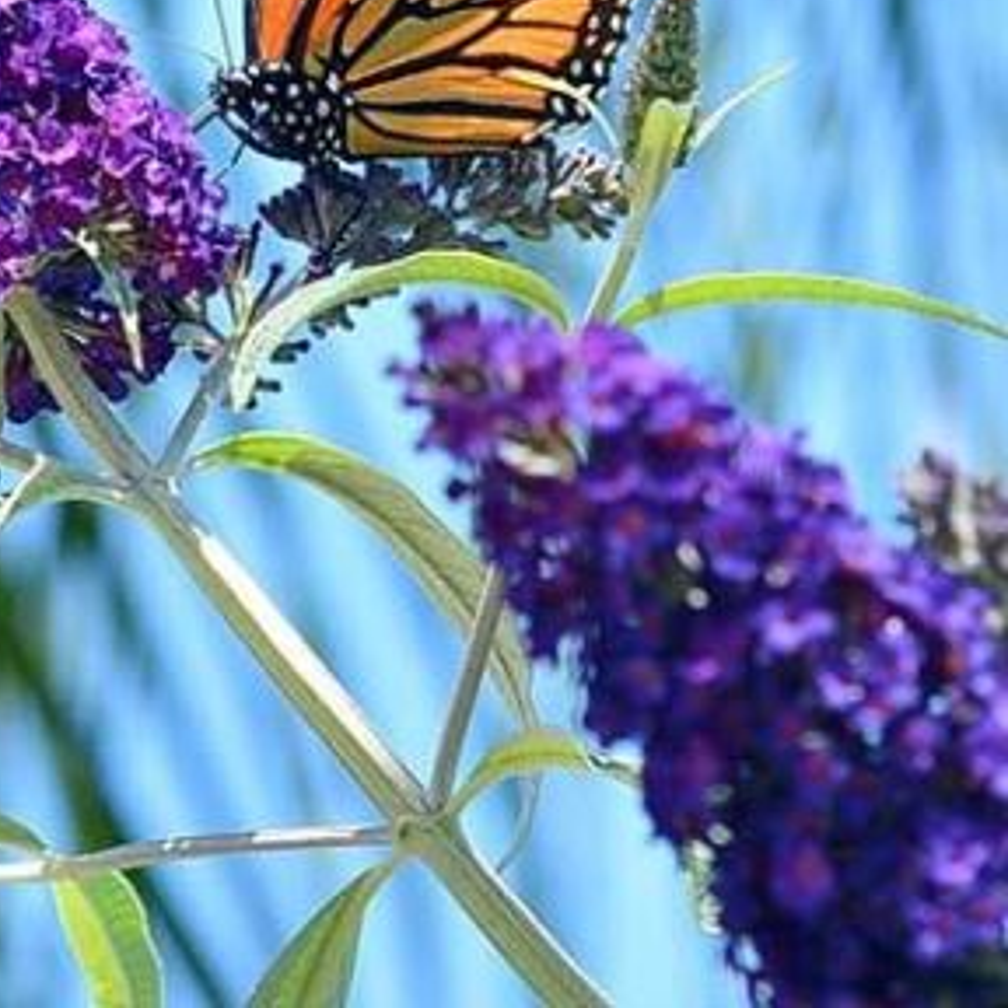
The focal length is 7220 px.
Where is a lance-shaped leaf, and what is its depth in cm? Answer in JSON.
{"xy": [379, 285], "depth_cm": 63.9}
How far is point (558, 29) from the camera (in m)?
0.79
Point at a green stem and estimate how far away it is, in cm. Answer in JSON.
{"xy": [152, 855], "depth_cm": 63.8}
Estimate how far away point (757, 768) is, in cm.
54.1
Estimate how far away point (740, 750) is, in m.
0.54
